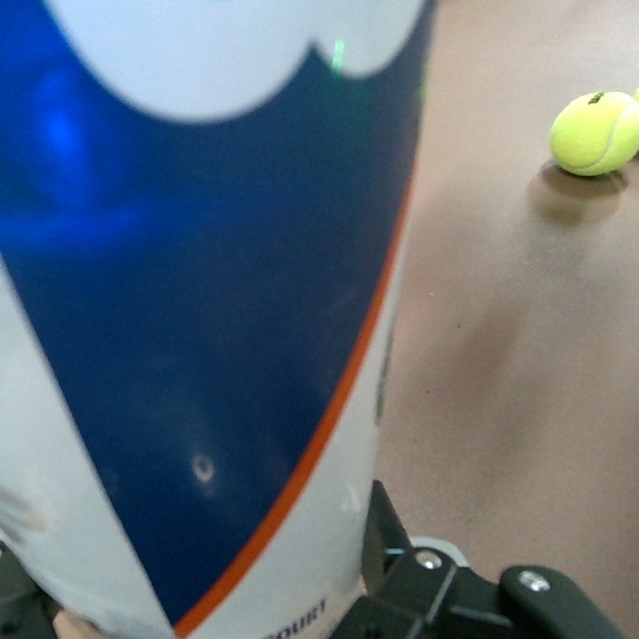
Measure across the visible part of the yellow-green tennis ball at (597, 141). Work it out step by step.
Real size ≈ 6.7 cm
Endpoints: (597, 92), (597, 175)
Size in pixels = 175 - 92 = 83 px
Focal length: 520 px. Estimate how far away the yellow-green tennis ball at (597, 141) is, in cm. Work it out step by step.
Depth = focal length * real size / size in pixels = 520 * 6.7 / 83 = 42.0 cm
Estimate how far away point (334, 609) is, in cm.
12.2
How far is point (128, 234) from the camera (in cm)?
6.0
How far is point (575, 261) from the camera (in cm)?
36.5
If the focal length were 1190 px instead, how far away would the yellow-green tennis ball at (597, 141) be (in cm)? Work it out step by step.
Depth = focal length * real size / size in pixels = 1190 * 6.7 / 83 = 96.1 cm
